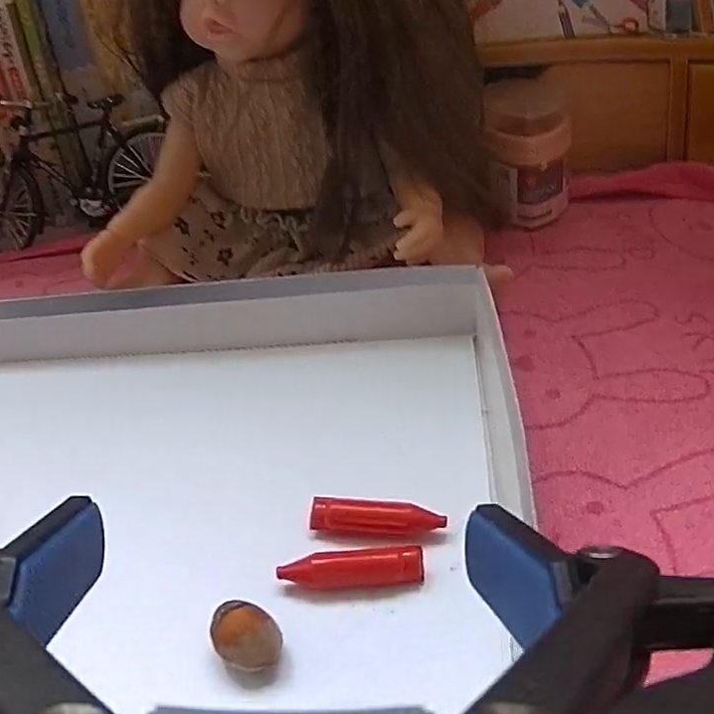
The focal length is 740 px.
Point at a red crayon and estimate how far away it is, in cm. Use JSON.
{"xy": [369, 567], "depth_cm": 22.2}
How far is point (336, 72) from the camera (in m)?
0.326
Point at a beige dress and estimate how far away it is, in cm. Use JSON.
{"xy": [259, 131], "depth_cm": 36.2}
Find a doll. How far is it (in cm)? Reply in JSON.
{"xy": [297, 28], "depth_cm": 32.1}
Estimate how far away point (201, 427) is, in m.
0.302
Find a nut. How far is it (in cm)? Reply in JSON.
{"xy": [248, 638], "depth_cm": 20.1}
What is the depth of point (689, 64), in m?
0.381
